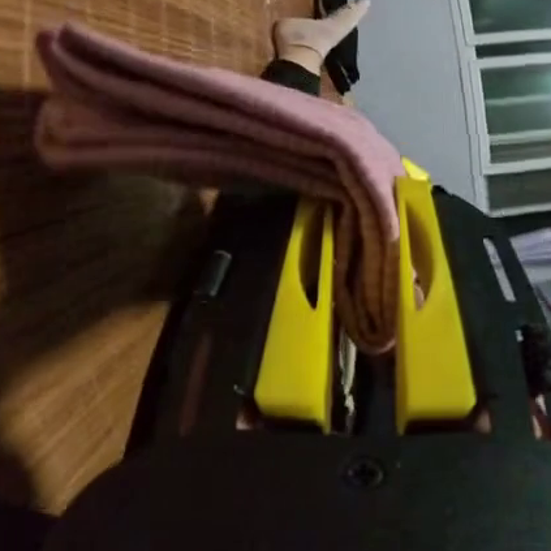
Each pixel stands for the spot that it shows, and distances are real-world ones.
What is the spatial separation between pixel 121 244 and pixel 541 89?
2.612 metres

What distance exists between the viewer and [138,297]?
390 millimetres

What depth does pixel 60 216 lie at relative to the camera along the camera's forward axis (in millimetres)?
291

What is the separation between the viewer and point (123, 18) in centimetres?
32.2

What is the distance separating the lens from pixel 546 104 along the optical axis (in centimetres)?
179.5

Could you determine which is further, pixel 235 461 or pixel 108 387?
pixel 108 387

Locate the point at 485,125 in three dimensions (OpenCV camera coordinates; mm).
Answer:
(1343, -938, 1972)

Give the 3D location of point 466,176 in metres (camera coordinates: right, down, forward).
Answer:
(1.229, -0.611, 2.096)

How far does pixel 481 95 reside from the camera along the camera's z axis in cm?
189.0

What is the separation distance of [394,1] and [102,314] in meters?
2.441

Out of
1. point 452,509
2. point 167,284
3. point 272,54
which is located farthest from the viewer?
point 272,54

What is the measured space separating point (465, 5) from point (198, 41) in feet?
7.286

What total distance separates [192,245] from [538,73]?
2.518 meters

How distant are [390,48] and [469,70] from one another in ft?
1.782

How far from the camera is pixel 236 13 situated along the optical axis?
0.536 m

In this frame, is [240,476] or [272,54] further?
[272,54]

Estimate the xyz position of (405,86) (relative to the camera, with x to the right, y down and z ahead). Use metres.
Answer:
(0.797, -1.181, 2.006)

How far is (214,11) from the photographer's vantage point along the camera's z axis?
1.562 ft

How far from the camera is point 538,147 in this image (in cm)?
192.5

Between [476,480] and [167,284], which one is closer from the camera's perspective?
[476,480]

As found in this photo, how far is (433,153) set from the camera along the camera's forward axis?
2.112 metres

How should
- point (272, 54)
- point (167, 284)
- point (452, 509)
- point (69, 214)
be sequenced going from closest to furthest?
point (452, 509)
point (69, 214)
point (167, 284)
point (272, 54)

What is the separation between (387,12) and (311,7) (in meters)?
1.322
